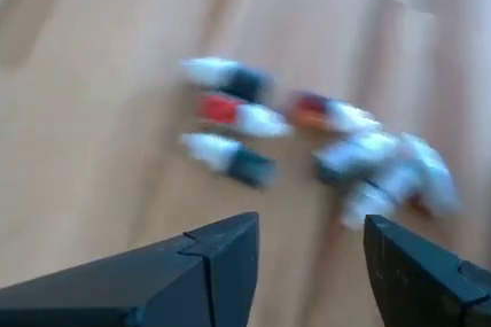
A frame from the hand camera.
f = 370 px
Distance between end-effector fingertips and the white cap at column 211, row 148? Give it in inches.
3.9
